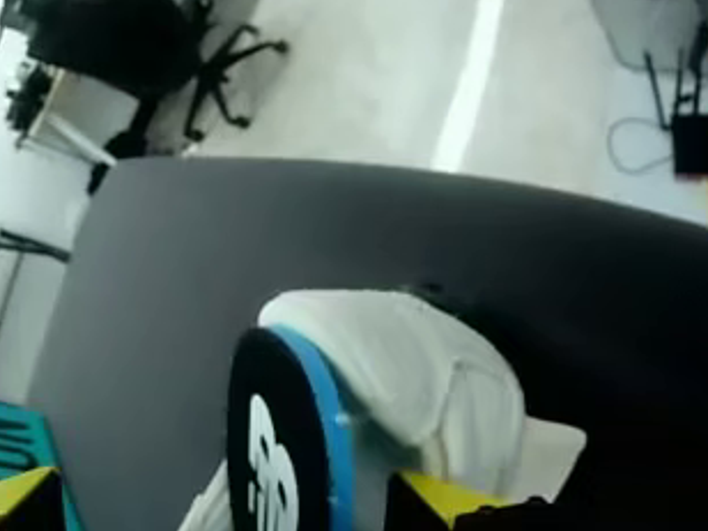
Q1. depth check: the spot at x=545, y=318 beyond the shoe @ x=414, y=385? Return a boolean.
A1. true

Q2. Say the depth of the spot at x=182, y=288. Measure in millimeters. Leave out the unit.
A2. 380

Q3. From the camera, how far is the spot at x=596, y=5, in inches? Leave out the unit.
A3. 27.4

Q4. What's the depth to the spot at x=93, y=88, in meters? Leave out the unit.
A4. 2.308

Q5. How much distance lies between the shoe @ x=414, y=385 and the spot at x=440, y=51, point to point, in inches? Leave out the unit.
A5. 55.7

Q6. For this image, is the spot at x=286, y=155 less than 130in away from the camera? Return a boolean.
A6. true

